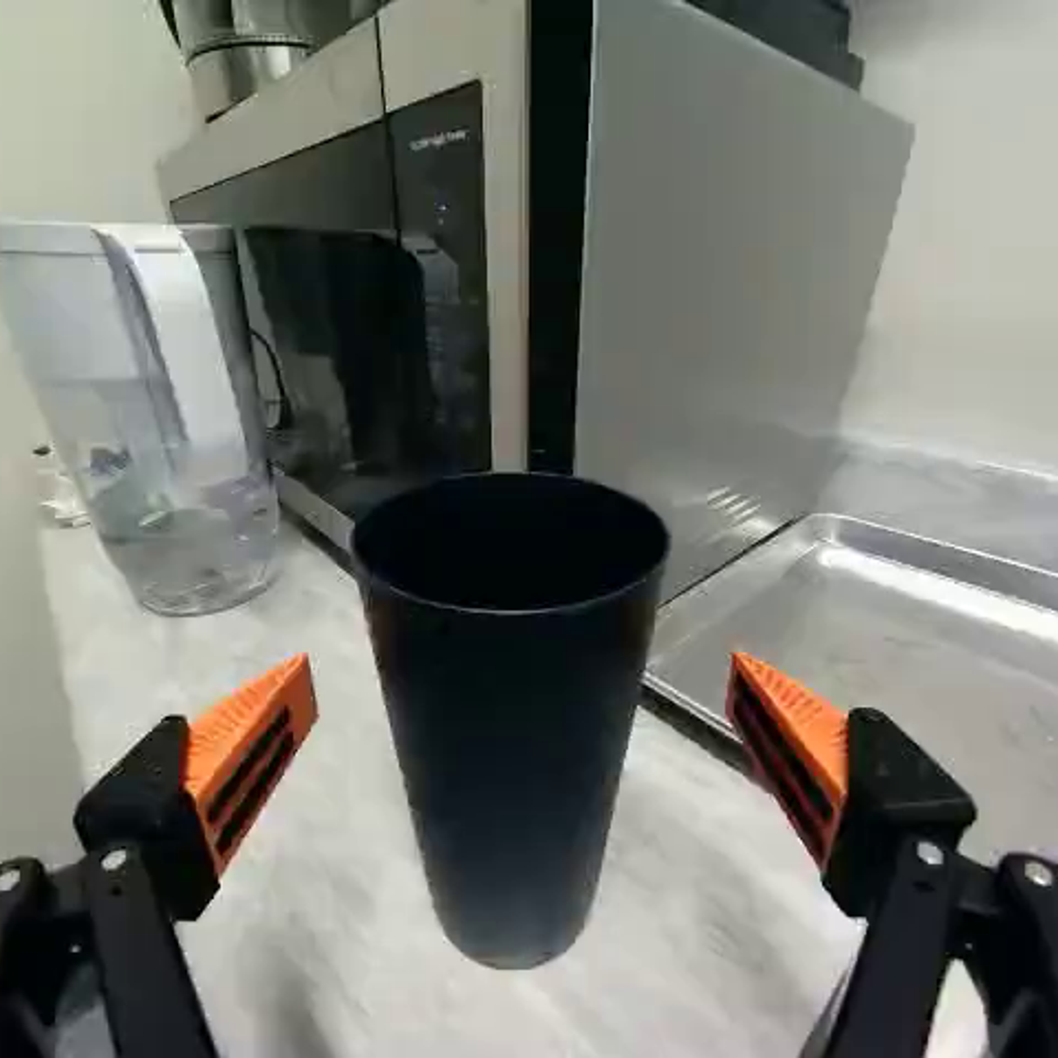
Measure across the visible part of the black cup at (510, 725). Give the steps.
Actual size ≈ 17.6 cm
Opposite edges: (510, 474), (510, 966)
Size in the image = 966 − 474 = 492 px
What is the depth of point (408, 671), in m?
0.126
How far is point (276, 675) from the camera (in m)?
0.160
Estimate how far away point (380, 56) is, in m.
0.203
